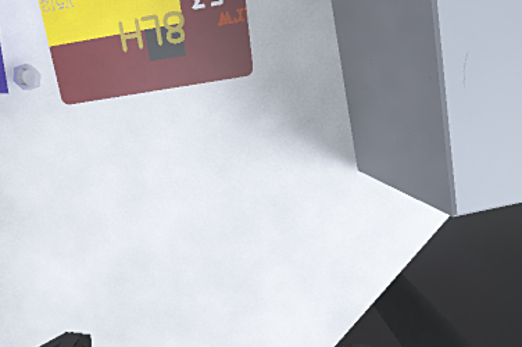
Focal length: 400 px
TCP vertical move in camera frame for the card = Up.
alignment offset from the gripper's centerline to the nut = Left by 9 cm, up by 7 cm.
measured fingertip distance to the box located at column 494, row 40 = 9 cm.
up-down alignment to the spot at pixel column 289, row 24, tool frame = Up by 9 cm.
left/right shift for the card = Left by 3 cm.
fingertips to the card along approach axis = 10 cm.
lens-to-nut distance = 18 cm.
